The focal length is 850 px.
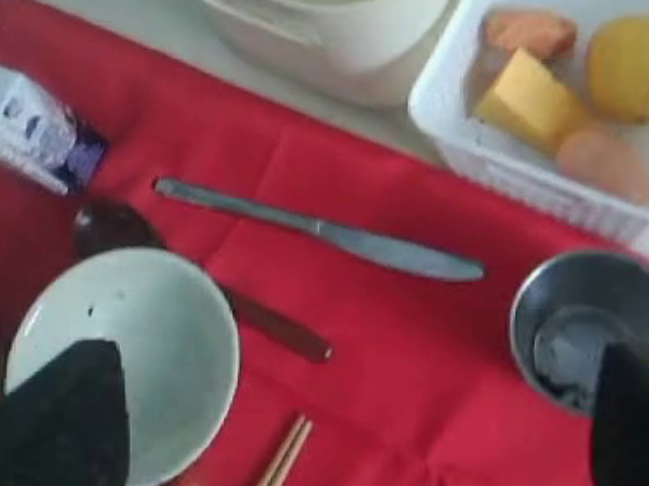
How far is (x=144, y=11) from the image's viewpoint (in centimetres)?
58.3

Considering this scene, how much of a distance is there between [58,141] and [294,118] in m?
0.140

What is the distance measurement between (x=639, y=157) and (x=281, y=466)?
25.4cm

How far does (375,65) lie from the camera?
0.453 meters

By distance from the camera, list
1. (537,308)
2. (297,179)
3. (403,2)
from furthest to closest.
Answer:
(297,179) > (537,308) > (403,2)

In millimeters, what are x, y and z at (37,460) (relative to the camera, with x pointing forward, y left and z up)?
(93, 30, -22)

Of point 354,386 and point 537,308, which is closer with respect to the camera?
point 537,308

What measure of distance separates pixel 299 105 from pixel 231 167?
5.8 cm

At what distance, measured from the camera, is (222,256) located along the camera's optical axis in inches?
20.40

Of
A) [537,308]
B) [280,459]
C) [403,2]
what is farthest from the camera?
[280,459]

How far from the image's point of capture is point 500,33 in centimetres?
46.1

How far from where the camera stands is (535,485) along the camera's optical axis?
444 millimetres

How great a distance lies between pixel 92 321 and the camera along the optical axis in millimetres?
506

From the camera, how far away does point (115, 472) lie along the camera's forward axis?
0.386ft

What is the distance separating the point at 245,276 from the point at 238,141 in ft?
0.282

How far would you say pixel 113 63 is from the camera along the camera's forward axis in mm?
563

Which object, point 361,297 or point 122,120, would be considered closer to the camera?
point 361,297

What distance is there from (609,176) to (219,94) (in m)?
0.245

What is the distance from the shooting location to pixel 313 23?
0.409 metres

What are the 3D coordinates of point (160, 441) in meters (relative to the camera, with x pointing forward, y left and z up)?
(0.486, 0.089, -0.108)

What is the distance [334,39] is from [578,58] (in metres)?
0.171

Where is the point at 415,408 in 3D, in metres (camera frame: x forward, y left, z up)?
(0.468, -0.049, -0.088)

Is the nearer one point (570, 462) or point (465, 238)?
point (570, 462)
